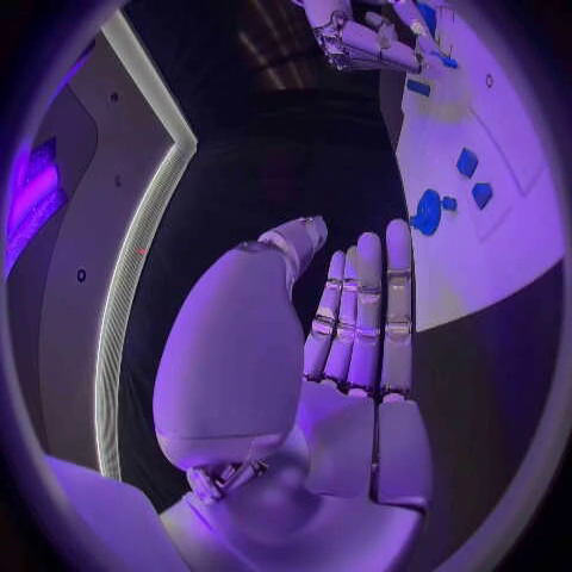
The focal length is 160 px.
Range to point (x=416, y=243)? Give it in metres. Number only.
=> 0.254
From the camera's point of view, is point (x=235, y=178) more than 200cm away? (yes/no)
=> No.
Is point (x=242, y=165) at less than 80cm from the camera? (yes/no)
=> No.
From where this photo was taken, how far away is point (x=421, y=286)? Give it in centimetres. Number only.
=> 22.8
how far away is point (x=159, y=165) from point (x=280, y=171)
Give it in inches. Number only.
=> 55.0
